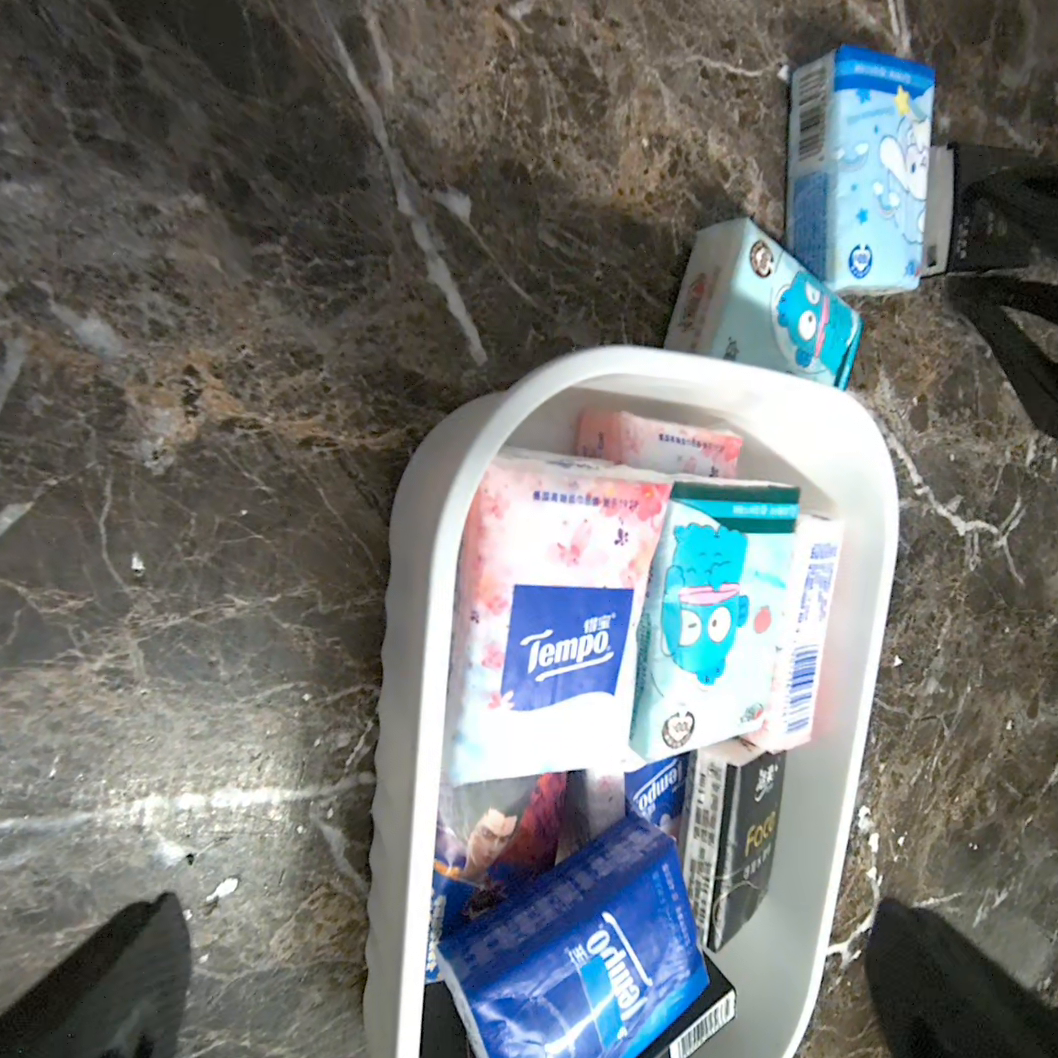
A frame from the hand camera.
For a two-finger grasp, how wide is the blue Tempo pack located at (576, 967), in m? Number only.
0.070
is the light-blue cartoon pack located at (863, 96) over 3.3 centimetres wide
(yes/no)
Yes.
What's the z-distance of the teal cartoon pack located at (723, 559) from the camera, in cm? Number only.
18.2
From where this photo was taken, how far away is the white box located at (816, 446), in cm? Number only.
21.3
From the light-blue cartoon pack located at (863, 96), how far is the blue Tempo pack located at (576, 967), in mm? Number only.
276
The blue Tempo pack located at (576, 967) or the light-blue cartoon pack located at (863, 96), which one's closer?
blue Tempo pack
